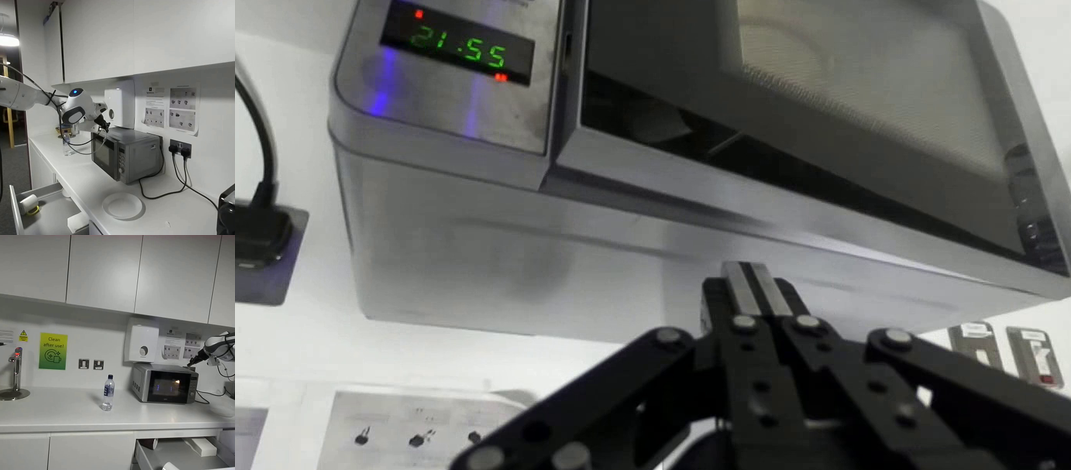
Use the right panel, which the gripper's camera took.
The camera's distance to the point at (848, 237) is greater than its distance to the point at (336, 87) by 0.090 metres.
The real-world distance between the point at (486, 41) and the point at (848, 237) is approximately 0.191 metres.
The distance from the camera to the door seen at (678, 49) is 0.228 metres.
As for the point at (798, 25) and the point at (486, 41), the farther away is the point at (798, 25).
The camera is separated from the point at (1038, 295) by 0.346 metres.
